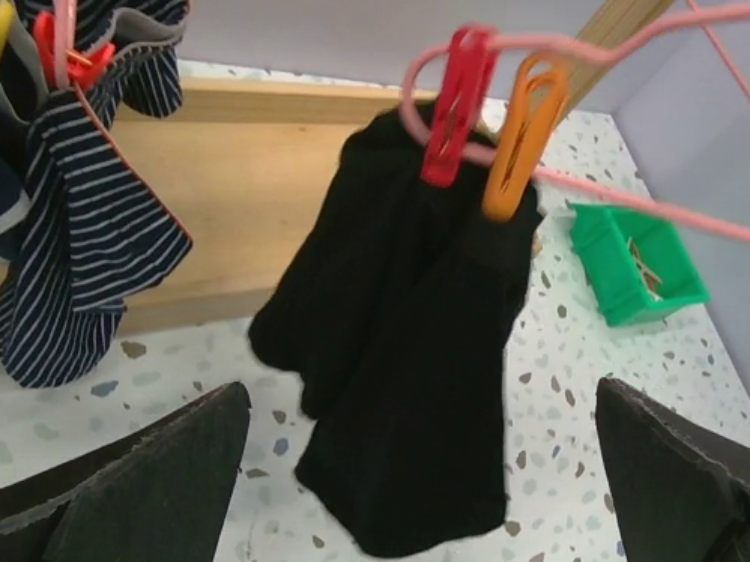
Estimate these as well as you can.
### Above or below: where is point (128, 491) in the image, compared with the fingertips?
below

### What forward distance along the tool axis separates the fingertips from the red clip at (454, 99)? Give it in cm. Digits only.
11.0

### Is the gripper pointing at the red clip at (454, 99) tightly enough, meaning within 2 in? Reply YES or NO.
YES

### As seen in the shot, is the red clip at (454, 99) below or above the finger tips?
above

